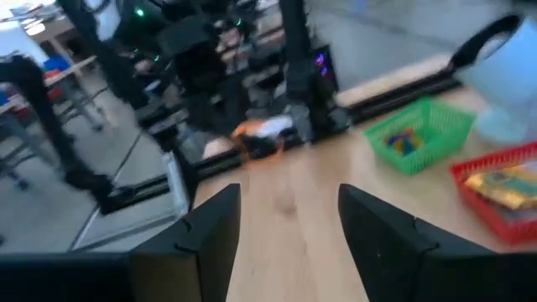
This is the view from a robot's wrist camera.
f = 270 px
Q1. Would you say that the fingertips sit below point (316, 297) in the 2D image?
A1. no

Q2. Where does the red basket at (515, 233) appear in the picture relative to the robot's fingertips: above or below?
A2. below

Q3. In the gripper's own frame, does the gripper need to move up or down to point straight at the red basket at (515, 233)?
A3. down

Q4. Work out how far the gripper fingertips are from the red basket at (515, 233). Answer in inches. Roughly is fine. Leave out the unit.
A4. 14

